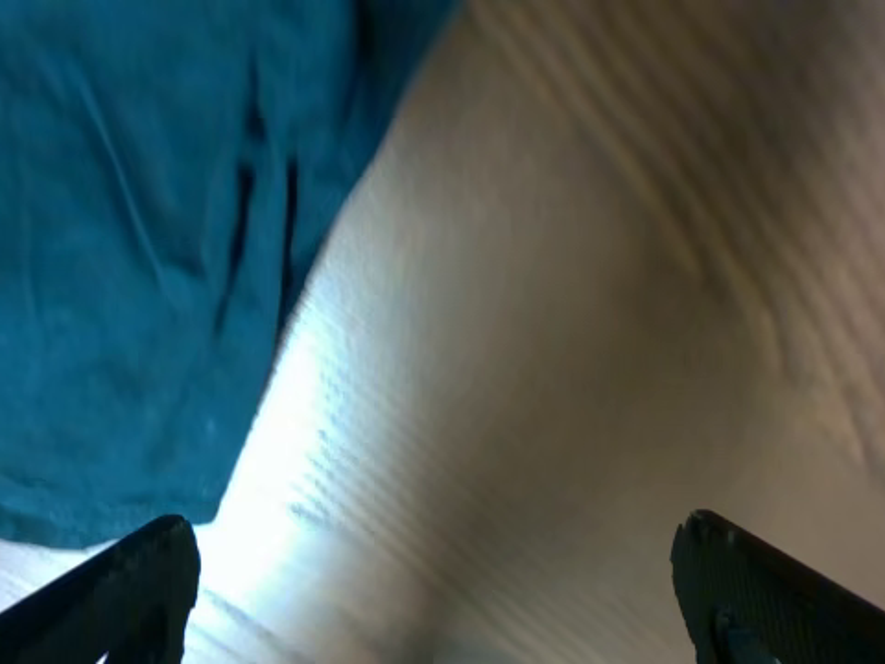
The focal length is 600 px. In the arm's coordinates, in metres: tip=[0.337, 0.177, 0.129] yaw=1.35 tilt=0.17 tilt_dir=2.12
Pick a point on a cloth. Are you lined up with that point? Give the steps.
Cloth: pixel (107, 148)
Where the gripper would land: (389, 299)
Offset right in the image ≈ -0.090 m
Offset up in the image ≈ 0.055 m
Image right, in the arm's axes = (cos(yaw), sin(yaw)) = (cos(1.35), sin(1.35)) = (0.219, 0.976)
Image up, in the arm's axes = (-sin(yaw), cos(yaw)) = (-0.976, 0.219)
Move = offset right · image right + offset up · image up = -0.090 · (0.219, 0.976) + 0.055 · (-0.976, 0.219) = (-0.073, -0.076) m
Target = tip + move = (0.337, 0.177) + (-0.073, -0.076) = (0.264, 0.101) m
Distance to move = √((-0.073)² + (-0.076)²) = 0.105 m
Lined up (within 0.02 m)? 0.105 ≥ 0.02, so no
